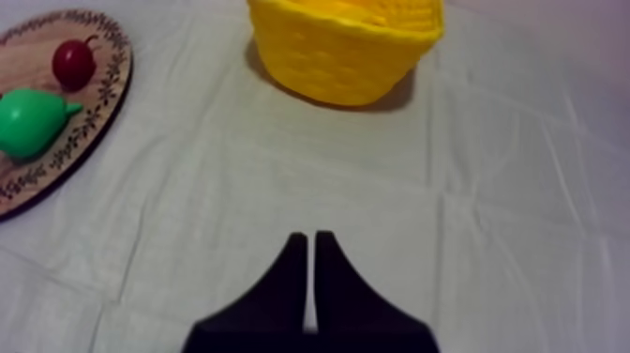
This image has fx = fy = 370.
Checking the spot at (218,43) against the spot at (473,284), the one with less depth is the spot at (473,284).
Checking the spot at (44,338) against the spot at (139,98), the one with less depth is the spot at (44,338).
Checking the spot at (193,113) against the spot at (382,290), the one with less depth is the spot at (382,290).
